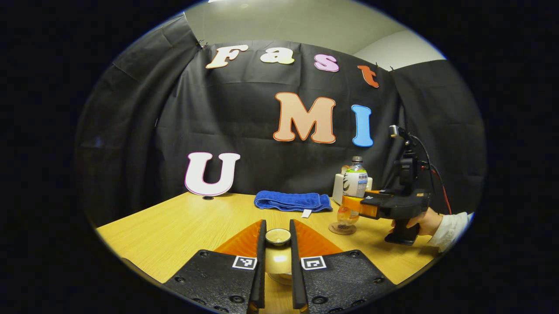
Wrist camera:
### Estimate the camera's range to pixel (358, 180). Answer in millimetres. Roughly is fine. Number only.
267

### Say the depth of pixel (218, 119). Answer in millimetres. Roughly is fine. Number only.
763

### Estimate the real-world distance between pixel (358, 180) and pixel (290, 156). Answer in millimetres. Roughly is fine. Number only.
506

